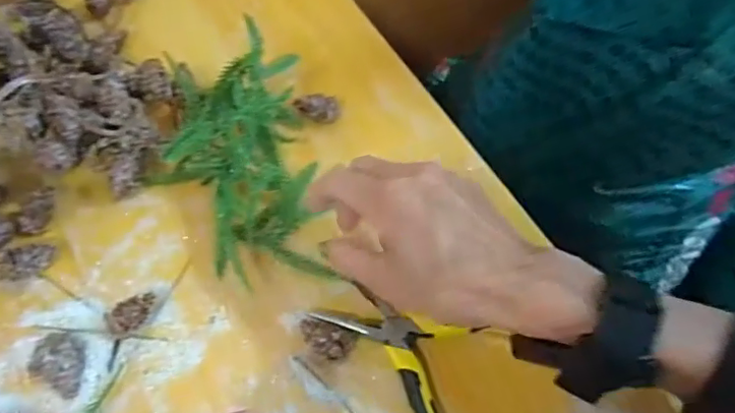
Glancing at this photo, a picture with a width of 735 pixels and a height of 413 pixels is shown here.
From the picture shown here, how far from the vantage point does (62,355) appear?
13.44 inches

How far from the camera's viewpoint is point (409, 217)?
0.292 meters

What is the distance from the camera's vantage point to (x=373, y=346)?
36.6 centimetres

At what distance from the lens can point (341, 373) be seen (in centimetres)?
35.9

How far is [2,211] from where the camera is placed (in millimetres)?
402

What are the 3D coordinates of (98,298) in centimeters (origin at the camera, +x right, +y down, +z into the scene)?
(-18.6, 6.3, 37.4)

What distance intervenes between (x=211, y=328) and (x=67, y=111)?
17.9cm

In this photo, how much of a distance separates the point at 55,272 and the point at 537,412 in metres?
0.329

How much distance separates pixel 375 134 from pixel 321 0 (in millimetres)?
161

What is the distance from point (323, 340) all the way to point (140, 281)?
13.8cm

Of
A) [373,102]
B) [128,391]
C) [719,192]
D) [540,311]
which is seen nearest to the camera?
[540,311]

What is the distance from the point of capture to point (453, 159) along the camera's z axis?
1.474 feet

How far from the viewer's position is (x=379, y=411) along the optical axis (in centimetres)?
35.1

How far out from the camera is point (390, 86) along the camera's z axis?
480 mm

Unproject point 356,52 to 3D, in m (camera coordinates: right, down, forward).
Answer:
(-0.012, -0.133, 0.499)

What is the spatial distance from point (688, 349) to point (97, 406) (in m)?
0.314

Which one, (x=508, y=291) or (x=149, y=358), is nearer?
(x=508, y=291)

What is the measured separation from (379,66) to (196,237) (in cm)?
21.3

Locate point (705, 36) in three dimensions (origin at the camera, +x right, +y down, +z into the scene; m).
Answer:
(0.256, -0.131, 0.480)

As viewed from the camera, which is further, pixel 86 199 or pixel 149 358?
pixel 86 199

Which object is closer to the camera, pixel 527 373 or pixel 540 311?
pixel 540 311

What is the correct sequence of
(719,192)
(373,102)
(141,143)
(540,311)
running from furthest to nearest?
(719,192) → (373,102) → (141,143) → (540,311)

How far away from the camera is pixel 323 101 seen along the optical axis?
446 mm
